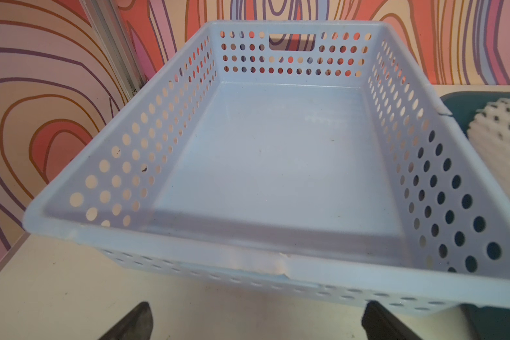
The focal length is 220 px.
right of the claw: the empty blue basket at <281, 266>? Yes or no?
yes
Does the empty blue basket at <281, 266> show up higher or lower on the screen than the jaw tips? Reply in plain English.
In the frame, the empty blue basket at <281, 266> appears higher than the jaw tips.
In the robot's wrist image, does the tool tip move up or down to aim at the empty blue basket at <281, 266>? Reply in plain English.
Shift up.
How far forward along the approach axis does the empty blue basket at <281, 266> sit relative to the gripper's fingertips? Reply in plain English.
Around 0.009 metres to go.
